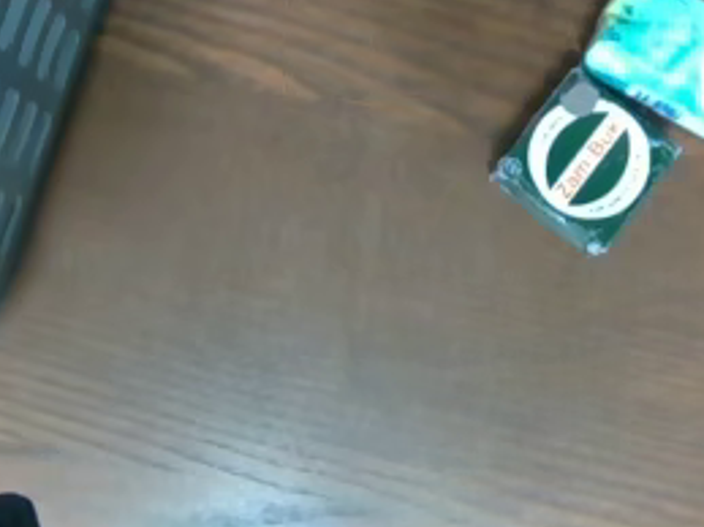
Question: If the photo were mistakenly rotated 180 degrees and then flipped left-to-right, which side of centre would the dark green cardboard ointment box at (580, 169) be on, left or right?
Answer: Right.

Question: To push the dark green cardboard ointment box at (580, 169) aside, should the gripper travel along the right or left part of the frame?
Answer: Right.

